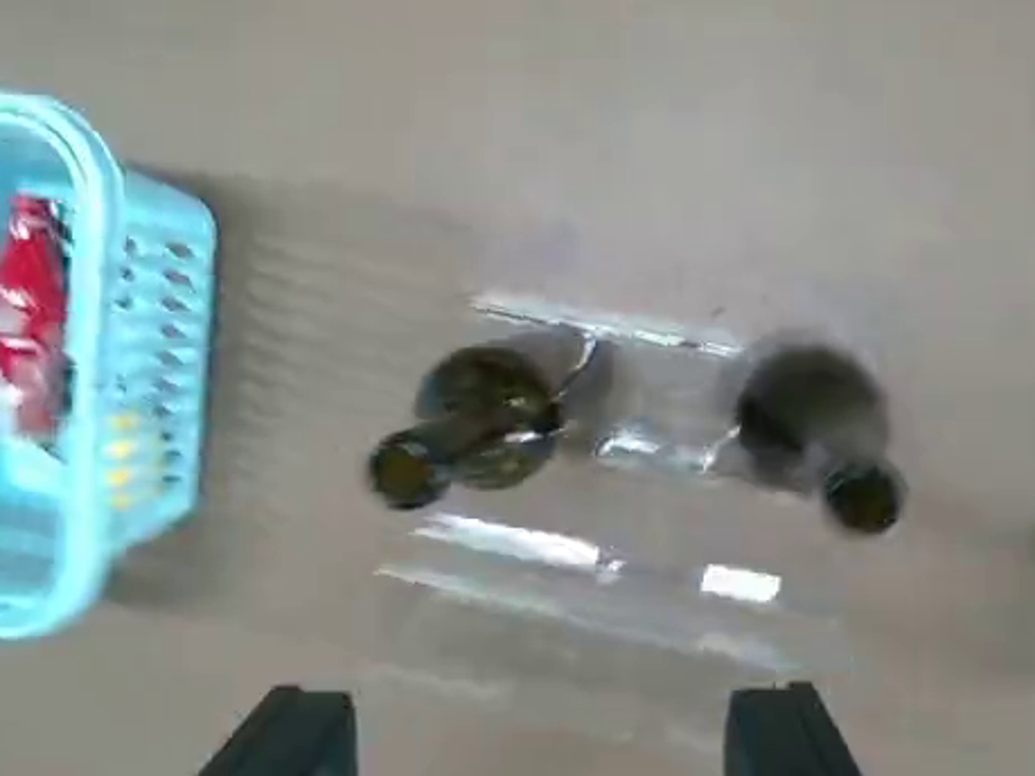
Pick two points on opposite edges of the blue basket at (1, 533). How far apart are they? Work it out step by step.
Physical size ≈ 31.1 cm
Edges: (45, 100), (45, 632)
Apparent size = 632 - 100 = 532 px
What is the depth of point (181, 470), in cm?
66.4
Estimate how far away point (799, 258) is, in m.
0.620
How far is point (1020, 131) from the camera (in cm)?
59.3
